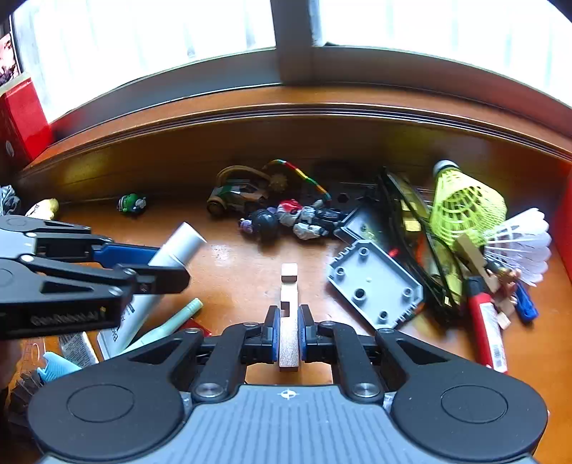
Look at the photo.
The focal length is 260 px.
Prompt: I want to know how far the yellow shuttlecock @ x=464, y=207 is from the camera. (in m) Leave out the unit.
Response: 0.176

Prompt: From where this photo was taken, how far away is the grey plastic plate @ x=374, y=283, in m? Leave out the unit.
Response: 0.181

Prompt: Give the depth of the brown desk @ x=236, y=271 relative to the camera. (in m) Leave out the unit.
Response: 0.214

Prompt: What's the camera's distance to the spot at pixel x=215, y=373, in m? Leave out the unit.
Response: 0.063

